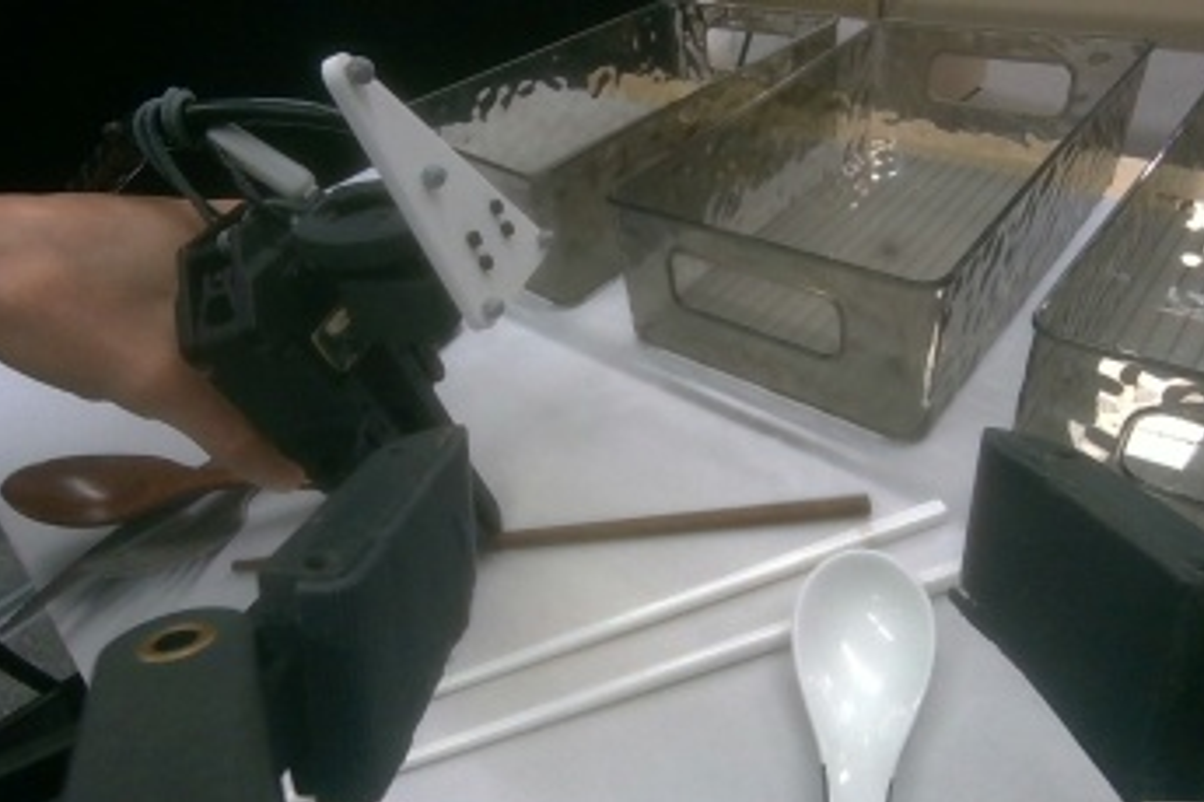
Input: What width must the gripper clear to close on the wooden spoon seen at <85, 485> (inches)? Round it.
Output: 1 inch
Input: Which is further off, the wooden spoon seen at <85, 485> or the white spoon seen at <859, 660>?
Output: The wooden spoon
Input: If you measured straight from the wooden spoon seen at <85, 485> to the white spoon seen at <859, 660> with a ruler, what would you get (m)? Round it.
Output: 0.30 metres
